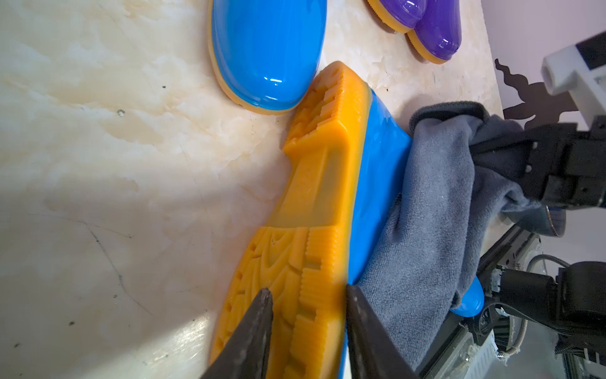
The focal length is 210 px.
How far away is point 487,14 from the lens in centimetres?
53.2

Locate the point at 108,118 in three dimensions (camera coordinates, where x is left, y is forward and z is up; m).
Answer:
(0.109, 0.117, 0.033)

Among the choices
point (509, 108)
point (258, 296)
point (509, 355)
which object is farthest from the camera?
point (509, 108)

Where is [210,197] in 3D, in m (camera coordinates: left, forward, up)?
(0.062, 0.140, -0.009)

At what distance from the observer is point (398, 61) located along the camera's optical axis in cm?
27.4

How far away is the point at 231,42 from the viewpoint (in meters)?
0.125

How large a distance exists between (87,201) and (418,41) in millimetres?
358

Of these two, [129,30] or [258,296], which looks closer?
[258,296]

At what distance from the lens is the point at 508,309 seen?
31.4 centimetres

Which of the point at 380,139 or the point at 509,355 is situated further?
the point at 509,355

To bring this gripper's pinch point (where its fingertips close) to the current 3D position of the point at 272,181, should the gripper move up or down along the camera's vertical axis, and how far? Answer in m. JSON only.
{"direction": "up", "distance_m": 0.051}

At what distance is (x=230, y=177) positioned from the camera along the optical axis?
147mm

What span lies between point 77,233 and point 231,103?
0.360 feet

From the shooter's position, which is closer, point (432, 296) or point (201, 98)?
point (201, 98)

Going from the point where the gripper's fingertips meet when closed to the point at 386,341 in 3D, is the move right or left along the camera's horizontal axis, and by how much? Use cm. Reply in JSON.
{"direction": "right", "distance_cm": 2.6}

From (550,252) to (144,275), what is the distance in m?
0.813

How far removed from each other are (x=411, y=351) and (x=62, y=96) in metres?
0.260

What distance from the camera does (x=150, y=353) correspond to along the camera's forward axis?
0.116 metres

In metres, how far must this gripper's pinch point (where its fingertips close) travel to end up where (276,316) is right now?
0.015

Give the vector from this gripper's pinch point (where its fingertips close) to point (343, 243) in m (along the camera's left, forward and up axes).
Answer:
(-0.018, 0.002, 0.024)

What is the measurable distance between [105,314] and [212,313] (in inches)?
2.08

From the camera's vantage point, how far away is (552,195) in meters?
0.175

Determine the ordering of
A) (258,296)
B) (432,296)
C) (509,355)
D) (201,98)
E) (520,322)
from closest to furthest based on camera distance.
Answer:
1. (258,296)
2. (201,98)
3. (432,296)
4. (509,355)
5. (520,322)

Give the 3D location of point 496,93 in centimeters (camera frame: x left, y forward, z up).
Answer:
(-42.6, 46.8, 18.5)

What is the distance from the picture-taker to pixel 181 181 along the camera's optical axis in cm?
13.2

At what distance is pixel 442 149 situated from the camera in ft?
0.658

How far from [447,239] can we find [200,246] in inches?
7.49
